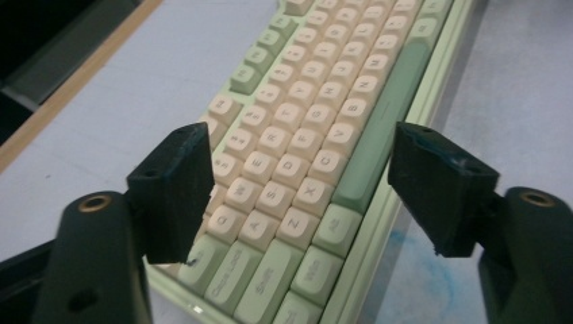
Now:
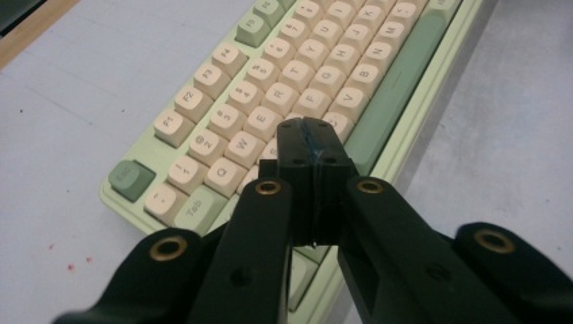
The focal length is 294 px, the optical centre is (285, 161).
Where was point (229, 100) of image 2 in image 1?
[226, 149]
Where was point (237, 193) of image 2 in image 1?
[238, 240]
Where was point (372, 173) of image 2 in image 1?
[370, 207]
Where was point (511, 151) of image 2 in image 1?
[517, 168]
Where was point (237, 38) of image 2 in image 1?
[231, 88]
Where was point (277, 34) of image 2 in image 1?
[268, 80]
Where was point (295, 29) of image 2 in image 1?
[283, 73]
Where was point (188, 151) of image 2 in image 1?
hidden
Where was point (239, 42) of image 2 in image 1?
[234, 92]
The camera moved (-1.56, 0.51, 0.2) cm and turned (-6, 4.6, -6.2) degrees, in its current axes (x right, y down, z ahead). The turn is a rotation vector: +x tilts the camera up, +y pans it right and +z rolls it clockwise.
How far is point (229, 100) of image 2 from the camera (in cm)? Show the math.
Same point in image 1: (226, 149)
Lens distortion: small
Without the rotation = (226, 149) rotated by (6, -4.6, 6.2) degrees = (204, 110)
Parallax in x = 204 - 229 = -25 px
Pixels from centre = 204 - 285 = -81 px
Depth = (focal length * move right - pixels from centre * move ahead) / parallax = (294 * (-1.56) - (-81) * 0.2) / (-25) = (-458.64 - (-16.2)) / (-25) = -442.44 / (-25) = 17.7 cm
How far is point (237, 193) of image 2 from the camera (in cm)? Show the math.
Same point in image 1: (238, 240)
Lens distortion: small
Without the rotation = (238, 240) rotated by (6, -4.6, 6.2) degrees = (208, 202)
Parallax in x = 208 - 237 = -29 px
Pixels from centre = 208 - 285 = -77 px
Depth = (focal length * move right - pixels from centre * move ahead) / parallax = (294 * (-1.56) - (-77) * 0.2) / (-29) = (-458.64 - (-15.4)) / (-29) = -443.24 / (-29) = 15.3 cm
